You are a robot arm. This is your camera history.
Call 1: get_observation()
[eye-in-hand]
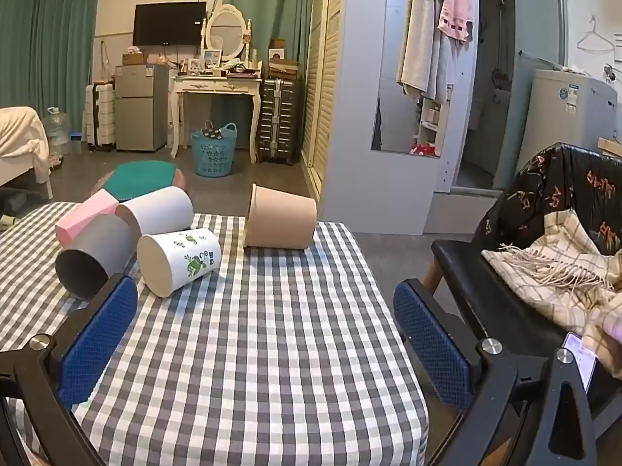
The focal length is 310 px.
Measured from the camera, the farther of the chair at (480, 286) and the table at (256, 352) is the chair.
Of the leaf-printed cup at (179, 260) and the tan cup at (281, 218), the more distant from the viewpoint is the tan cup.
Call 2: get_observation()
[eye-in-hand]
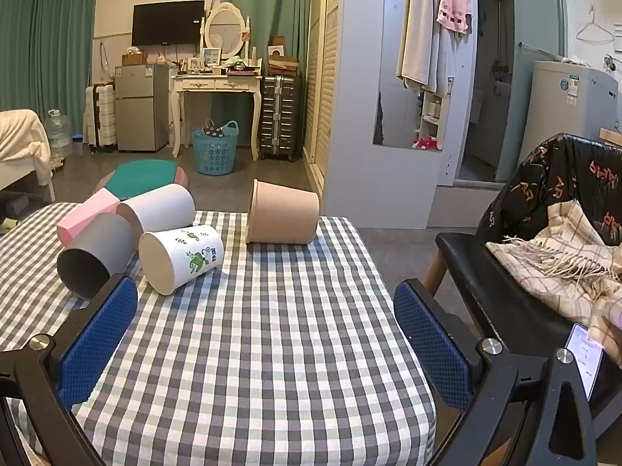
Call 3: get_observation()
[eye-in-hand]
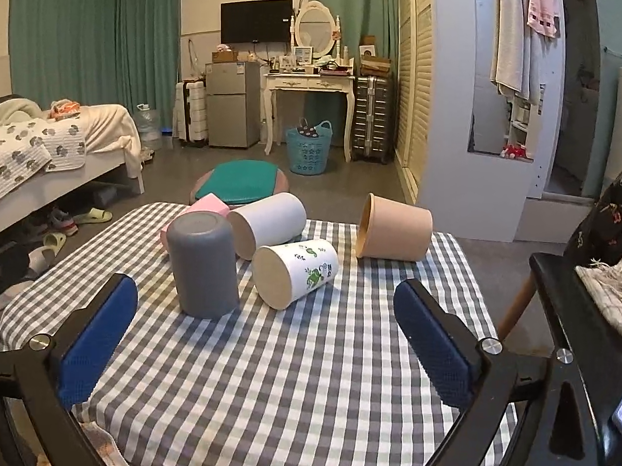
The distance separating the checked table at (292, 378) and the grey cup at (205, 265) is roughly 133 millimeters.
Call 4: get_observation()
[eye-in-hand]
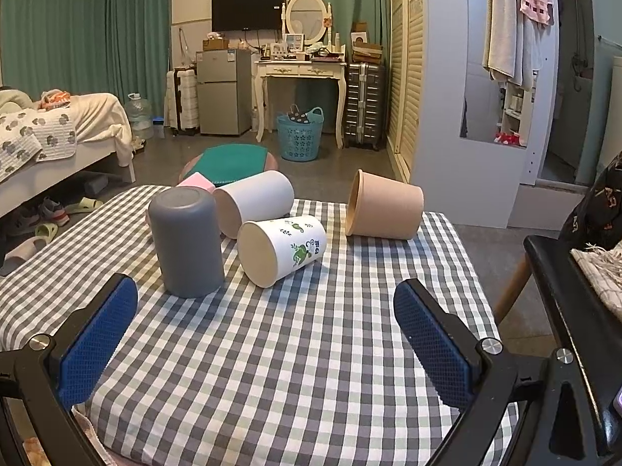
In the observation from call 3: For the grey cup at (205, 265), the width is 66 millimeters.
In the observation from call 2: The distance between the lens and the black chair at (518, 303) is 355 millimeters.
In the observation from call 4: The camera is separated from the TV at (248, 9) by 2593 millimeters.
